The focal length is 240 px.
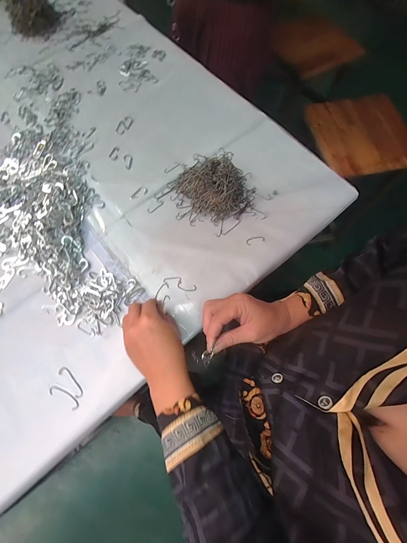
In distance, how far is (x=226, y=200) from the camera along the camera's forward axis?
1.458 ft

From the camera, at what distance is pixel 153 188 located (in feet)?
1.597

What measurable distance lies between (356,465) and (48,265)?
48.6 centimetres

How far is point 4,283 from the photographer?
0.428 meters

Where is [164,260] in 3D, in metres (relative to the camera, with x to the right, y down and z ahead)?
(-0.072, -0.020, 0.441)

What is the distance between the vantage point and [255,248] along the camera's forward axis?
17.69 inches

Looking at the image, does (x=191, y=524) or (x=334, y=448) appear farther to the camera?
(x=191, y=524)

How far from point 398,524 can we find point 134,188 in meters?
0.530

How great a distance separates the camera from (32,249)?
437mm

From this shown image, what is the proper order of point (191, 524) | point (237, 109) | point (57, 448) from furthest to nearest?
point (237, 109) → point (57, 448) → point (191, 524)

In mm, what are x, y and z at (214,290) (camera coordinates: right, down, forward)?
(19, 34, 425)

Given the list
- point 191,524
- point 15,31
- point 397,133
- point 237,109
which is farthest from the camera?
point 397,133

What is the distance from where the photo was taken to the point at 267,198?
0.483 m

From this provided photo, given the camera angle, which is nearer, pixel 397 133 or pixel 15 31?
pixel 15 31

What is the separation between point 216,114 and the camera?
57.1cm

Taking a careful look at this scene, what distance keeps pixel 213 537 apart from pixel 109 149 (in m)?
0.625

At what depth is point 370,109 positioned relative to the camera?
778 millimetres

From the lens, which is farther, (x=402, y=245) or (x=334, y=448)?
(x=402, y=245)

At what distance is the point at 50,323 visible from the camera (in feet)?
1.321

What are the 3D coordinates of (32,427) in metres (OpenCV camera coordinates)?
(-0.250, 0.228, 0.354)

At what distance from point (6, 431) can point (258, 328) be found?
1.294 ft

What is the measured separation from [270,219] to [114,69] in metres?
0.547

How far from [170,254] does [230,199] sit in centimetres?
14.9
